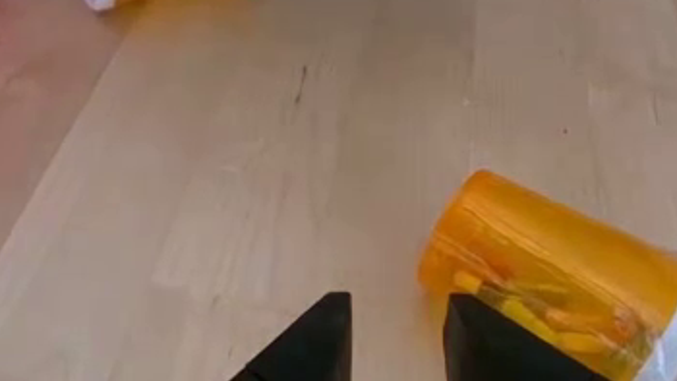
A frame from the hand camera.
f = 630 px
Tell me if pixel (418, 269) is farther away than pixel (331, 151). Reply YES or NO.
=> NO.
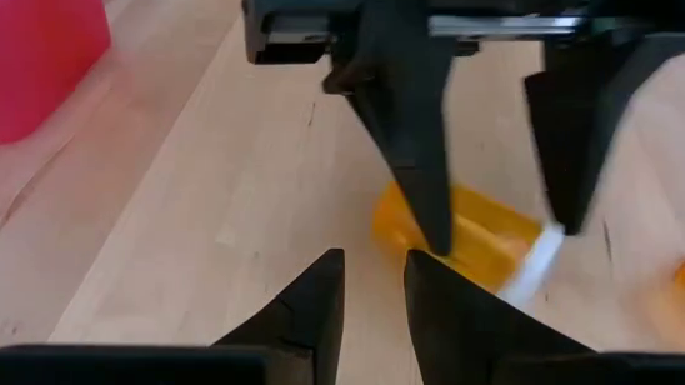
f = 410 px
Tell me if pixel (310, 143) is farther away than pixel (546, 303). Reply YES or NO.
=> YES.
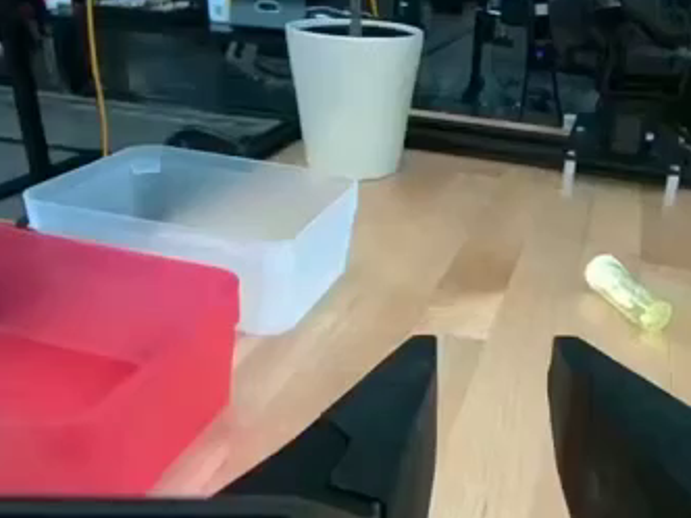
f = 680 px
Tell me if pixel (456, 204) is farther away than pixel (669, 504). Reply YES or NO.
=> YES.
